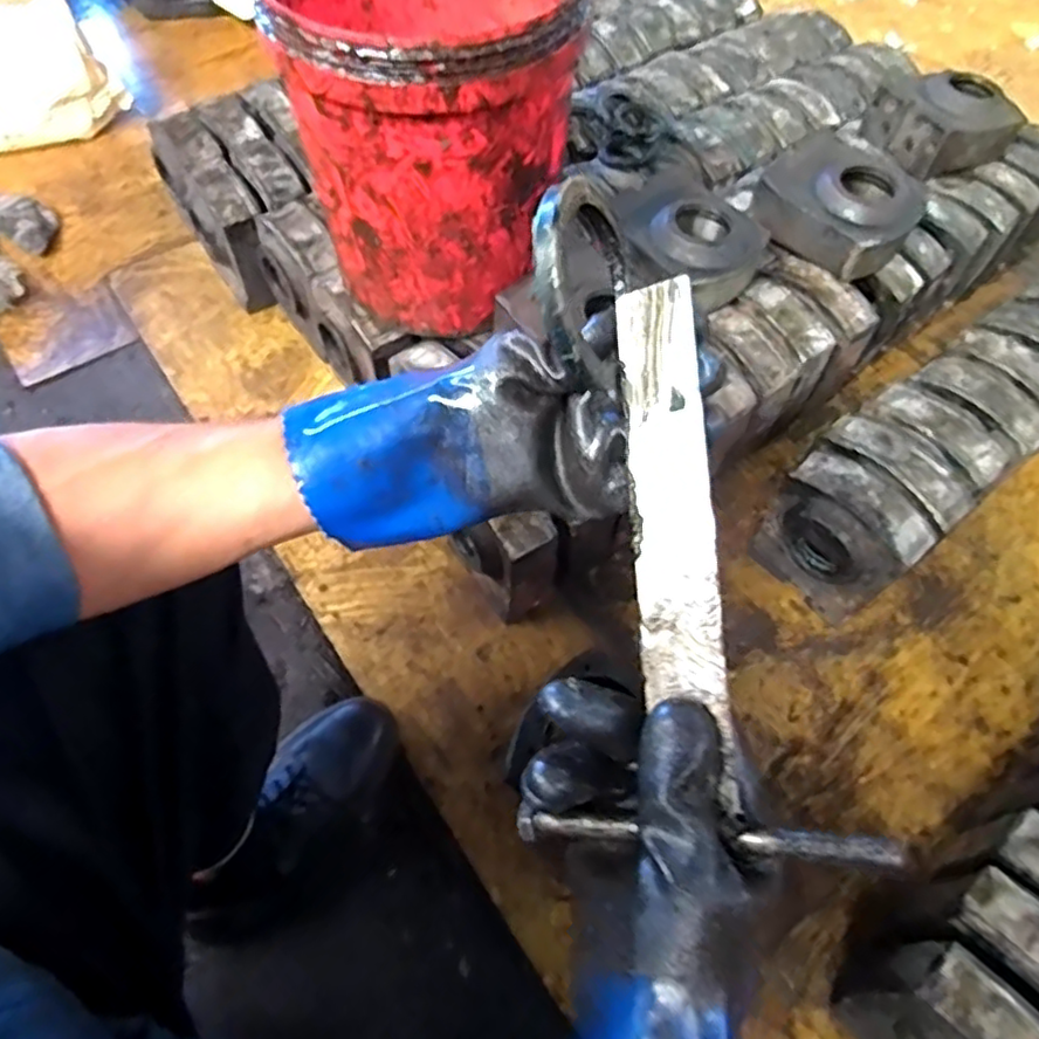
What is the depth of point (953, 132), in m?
1.078
